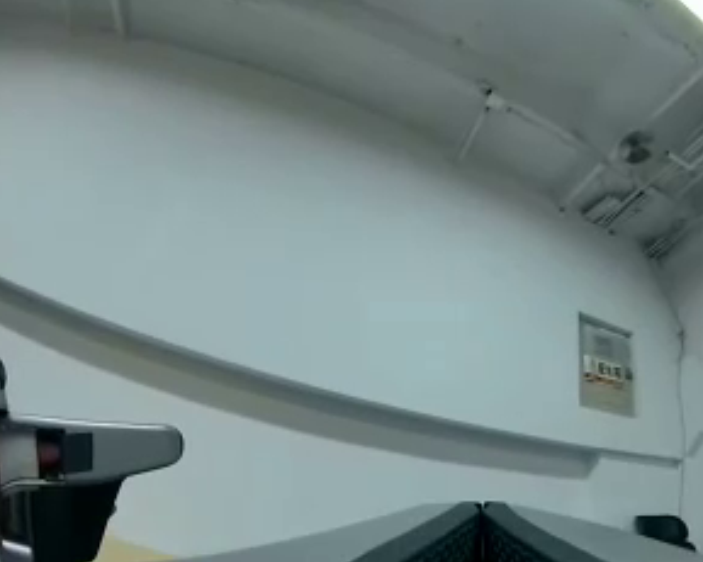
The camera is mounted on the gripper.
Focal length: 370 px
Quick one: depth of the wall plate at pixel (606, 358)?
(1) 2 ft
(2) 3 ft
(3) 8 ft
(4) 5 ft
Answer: (4)
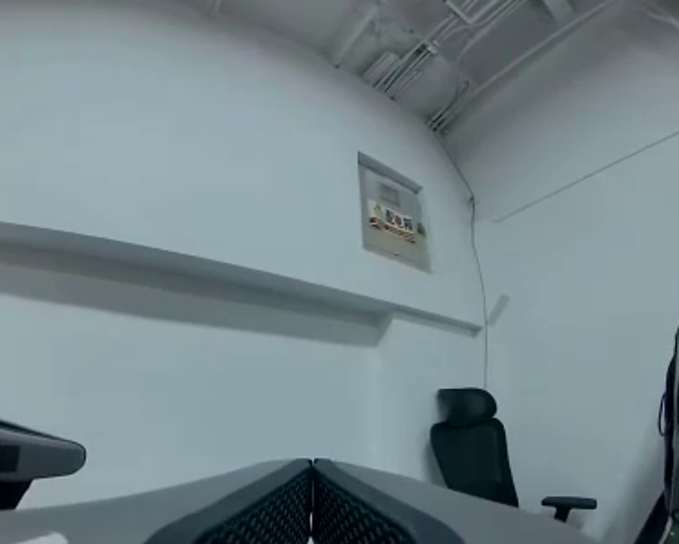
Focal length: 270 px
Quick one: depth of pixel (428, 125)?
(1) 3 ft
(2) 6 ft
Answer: (2)
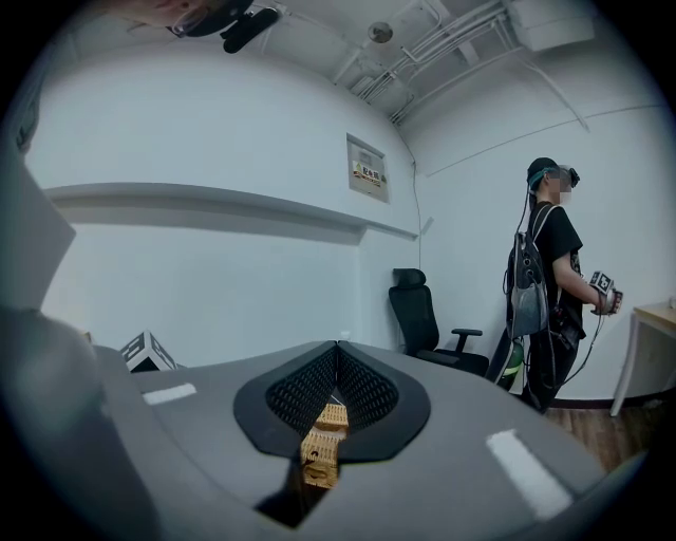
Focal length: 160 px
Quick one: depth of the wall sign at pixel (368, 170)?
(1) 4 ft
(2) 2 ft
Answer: (1)
